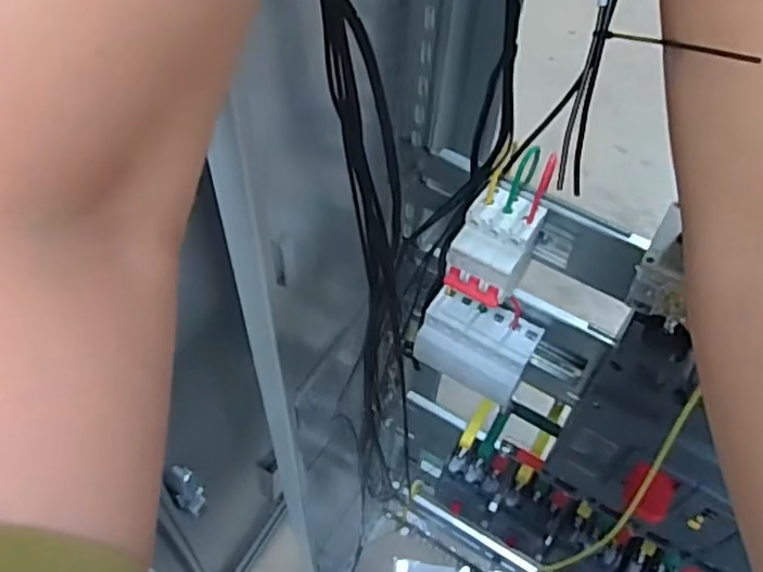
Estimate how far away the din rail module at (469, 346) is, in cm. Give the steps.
Endpoints: (426, 312), (528, 362)
Real span ~ 11.5 cm
Span in pixels = sqrt((528 - 426)**2 + (362 - 312)**2) = 114 px
Focal length ~ 680 px
Depth = focal length * real span / span in pixels = 680 * 11.5 / 114 = 68.6 cm
